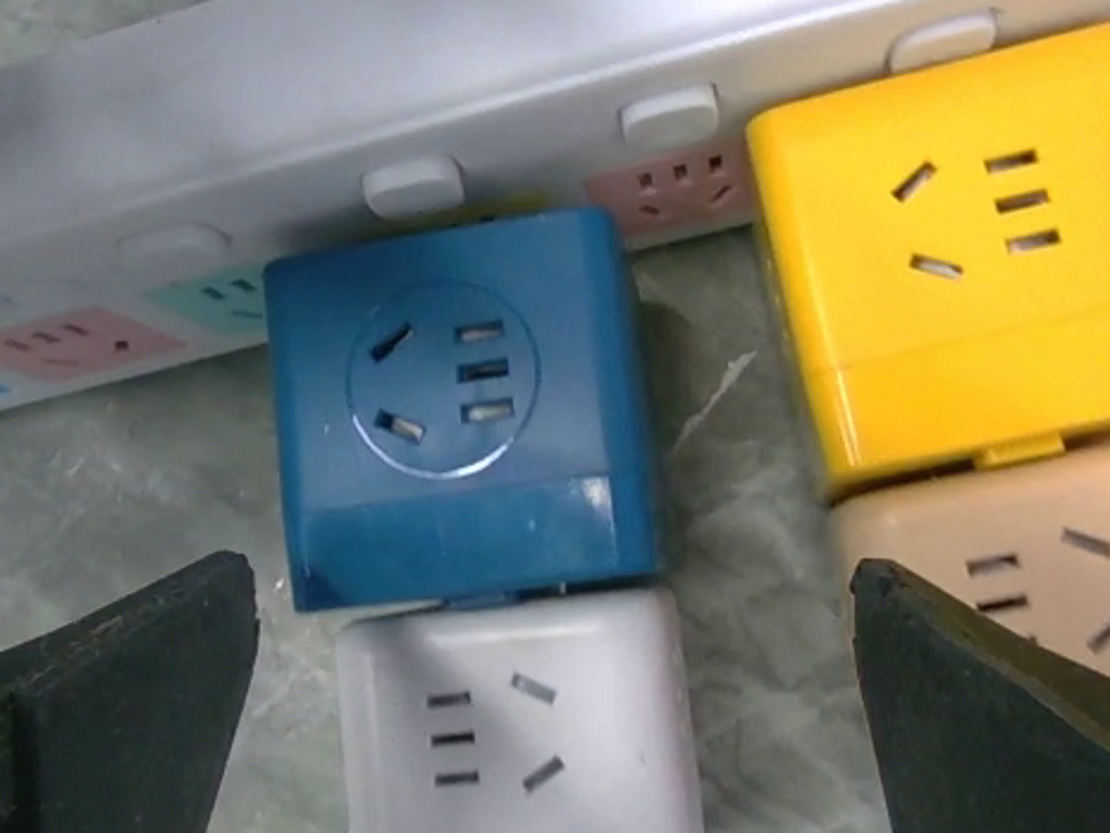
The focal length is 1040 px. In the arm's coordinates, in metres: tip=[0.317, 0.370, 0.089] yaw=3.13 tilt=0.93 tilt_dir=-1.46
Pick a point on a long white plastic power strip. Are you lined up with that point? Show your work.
Long white plastic power strip: at (514, 75)
Where the gripper would land if it went straight down: (561, 576)
Error right in the picture ≈ -0.005 m
Error up in the picture ≈ 0.072 m
Picture right, in the arm's axes = (cos(yaw), sin(yaw)) = (cos(3.13), sin(3.13)) = (-1.000, 0.012)
Picture up, in the arm's axes = (-sin(yaw), cos(yaw)) = (-0.012, -1.000)
Move = error right × picture right + error up × picture up = -0.005 × (-1.000, 0.012) + 0.072 × (-0.012, -1.000) = (0.004, -0.072) m
Goal = tip + move = (0.317, 0.370) + (0.004, -0.072) = (0.321, 0.298) m
Length of the move = √(0.004² + (-0.072)²) = 0.072 m
Lined up (within 0.02 m)? 0.072 ≥ 0.02, so no
